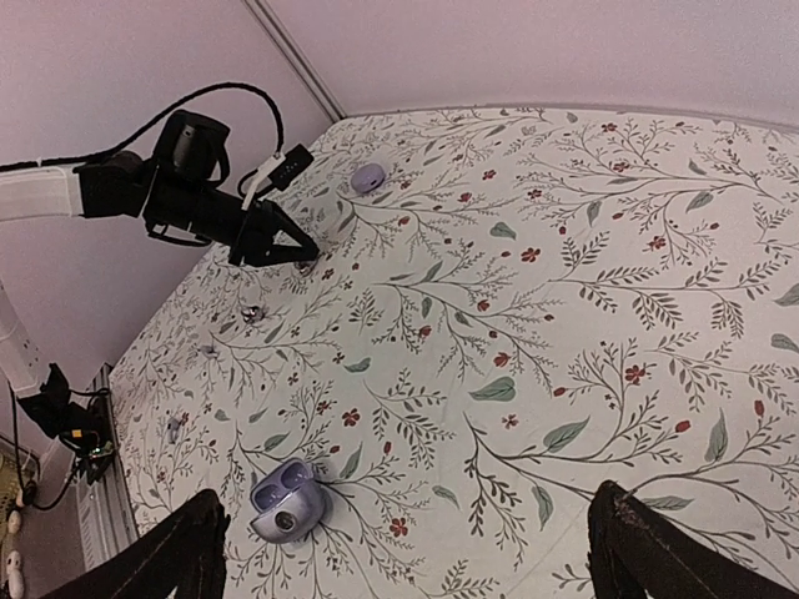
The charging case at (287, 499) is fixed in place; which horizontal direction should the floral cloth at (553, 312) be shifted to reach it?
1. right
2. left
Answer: 2.
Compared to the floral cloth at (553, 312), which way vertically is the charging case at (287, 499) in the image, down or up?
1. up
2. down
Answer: 2.
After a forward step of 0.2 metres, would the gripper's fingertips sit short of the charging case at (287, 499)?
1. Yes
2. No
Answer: 2.
